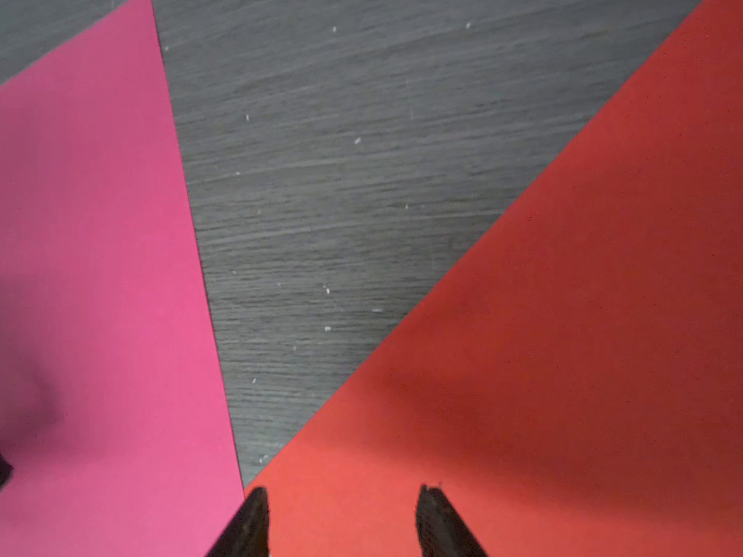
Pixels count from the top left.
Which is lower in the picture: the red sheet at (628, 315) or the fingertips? the fingertips
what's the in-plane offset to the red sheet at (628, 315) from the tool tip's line 9 centimetres to the right, 4 centimetres up
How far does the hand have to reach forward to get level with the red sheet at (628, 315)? ~4 centimetres
